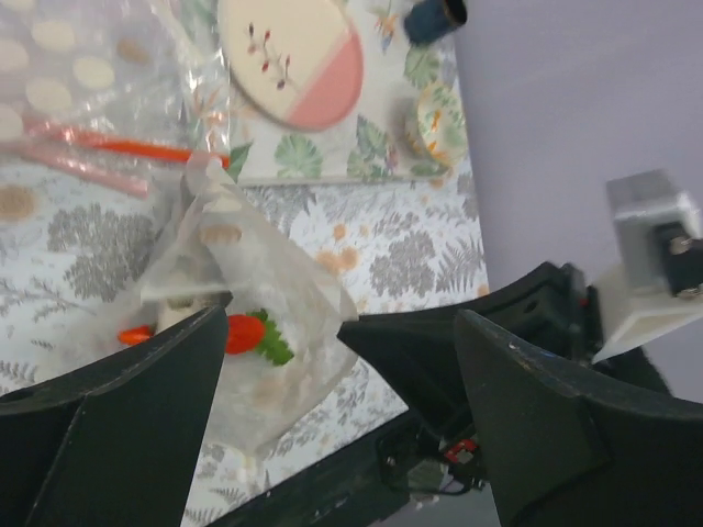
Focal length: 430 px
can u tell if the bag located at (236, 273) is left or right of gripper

left

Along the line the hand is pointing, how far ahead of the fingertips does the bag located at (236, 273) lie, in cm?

11

